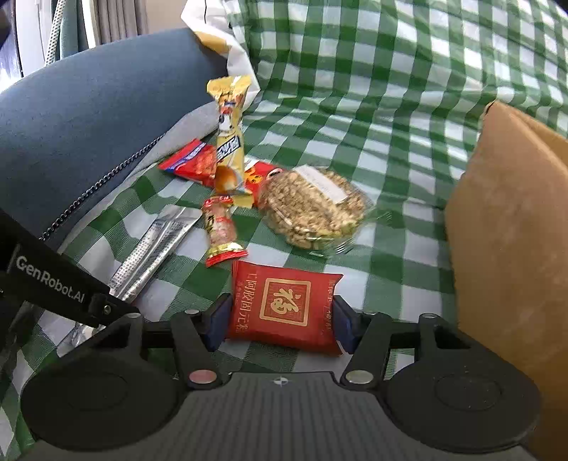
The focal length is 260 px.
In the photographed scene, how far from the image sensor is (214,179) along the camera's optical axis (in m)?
0.222

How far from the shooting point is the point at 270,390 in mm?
52

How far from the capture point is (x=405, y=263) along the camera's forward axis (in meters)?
0.199

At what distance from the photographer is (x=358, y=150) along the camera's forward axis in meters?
0.296

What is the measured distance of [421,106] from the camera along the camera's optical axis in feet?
1.108

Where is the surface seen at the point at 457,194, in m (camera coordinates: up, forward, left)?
(0.040, 0.207, -0.165)

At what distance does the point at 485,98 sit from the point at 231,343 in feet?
1.547

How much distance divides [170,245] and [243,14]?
37.8 cm

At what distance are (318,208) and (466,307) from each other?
0.446ft

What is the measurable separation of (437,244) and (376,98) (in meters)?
0.276

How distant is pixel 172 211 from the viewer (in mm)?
218

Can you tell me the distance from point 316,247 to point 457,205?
5.50 inches

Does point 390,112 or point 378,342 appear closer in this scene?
point 378,342

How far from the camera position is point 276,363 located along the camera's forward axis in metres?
0.143

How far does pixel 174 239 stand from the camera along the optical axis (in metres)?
0.192

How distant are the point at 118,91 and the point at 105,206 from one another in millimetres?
118

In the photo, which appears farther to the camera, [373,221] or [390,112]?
[390,112]

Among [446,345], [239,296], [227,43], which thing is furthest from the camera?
[227,43]

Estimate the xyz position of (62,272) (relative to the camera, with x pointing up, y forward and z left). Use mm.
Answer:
(-12, 67, 75)

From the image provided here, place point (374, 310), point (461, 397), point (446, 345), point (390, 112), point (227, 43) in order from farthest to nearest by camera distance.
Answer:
point (390, 112), point (227, 43), point (374, 310), point (446, 345), point (461, 397)

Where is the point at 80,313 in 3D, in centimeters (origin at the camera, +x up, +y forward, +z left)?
(-2.9, 7.6, 7.6)

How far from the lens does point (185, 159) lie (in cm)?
26.9
